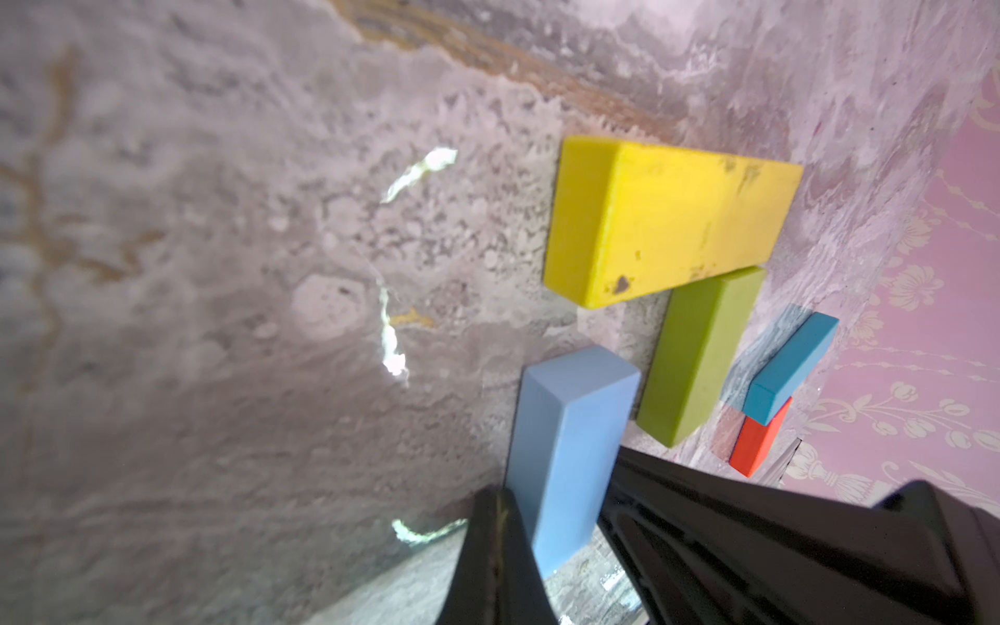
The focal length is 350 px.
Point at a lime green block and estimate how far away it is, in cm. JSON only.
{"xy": [710, 307], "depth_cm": 10.6}
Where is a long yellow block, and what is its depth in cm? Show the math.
Position in the image: (664, 217)
Edges: (663, 289), (683, 148)
Span in pixels = sqrt((683 - 663)**2 + (289 - 148)**2) = 142 px
Physical span ~ 2.8 cm
Distance from the camera = focal length * physical span / span in pixels = 350 * 2.8 / 142 = 6.9 cm
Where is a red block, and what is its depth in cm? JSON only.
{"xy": [755, 441], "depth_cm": 24.9}
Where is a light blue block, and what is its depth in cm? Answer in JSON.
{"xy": [578, 391], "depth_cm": 7.9}
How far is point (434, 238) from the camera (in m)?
0.059
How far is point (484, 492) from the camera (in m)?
0.091
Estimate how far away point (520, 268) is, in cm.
7.3
